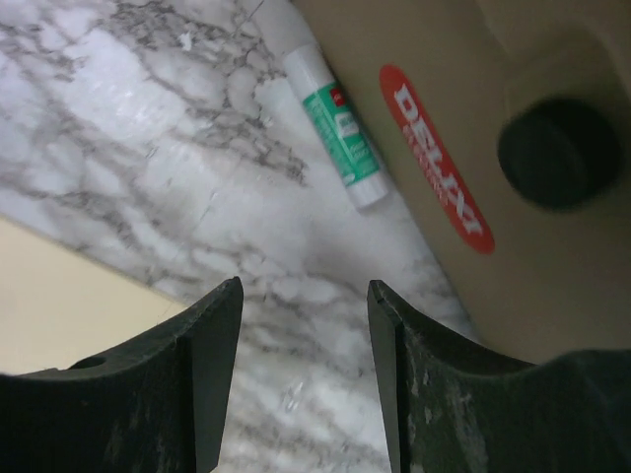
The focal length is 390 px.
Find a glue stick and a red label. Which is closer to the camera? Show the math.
Glue stick: pixel (312, 81), depth ≈ 18.2 cm
Red label: pixel (424, 140), depth ≈ 13.9 cm
Compare the depths: 13.9 < 18.2
Closer: red label
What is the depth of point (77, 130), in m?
0.184
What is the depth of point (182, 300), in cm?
19.7
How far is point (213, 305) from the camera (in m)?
0.116
